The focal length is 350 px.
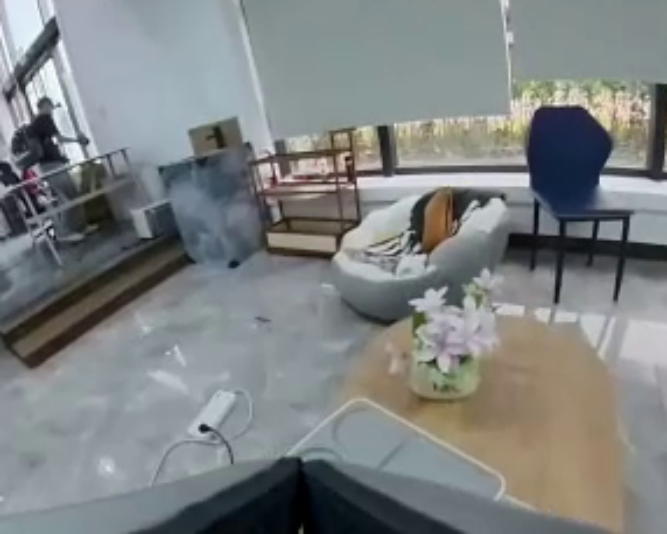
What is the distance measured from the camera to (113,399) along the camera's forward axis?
1407 mm

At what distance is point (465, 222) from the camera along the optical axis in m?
1.659

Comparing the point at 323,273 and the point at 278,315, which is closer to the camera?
the point at 278,315

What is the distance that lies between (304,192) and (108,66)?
2722 millimetres

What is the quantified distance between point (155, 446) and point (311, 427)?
62.1cm

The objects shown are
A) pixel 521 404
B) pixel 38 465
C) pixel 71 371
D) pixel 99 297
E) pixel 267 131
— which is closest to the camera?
pixel 521 404

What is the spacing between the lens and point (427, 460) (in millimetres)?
436

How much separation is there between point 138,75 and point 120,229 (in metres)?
1.576

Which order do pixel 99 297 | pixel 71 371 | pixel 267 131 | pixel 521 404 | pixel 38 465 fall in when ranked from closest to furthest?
pixel 521 404, pixel 38 465, pixel 71 371, pixel 99 297, pixel 267 131

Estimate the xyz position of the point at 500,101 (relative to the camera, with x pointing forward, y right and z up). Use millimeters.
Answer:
(1918, 995, 978)

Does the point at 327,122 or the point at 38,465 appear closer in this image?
the point at 38,465

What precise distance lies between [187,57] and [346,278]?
7.680 ft

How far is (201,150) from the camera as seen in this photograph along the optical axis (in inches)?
107.18

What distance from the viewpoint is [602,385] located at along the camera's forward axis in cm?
57.5

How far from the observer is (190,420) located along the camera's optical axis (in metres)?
1.258

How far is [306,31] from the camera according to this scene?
220.4 centimetres

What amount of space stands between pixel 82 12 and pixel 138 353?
3712 millimetres

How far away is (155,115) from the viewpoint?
2.970 metres

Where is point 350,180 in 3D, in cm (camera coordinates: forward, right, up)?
(242.3, 12.6, 60.1)

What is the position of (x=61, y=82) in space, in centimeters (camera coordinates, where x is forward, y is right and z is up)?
(384.0, -377.0, 269.4)

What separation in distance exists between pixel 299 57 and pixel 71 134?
4.199m

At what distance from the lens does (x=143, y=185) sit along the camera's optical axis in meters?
3.331

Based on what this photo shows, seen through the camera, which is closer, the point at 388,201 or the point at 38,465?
the point at 38,465
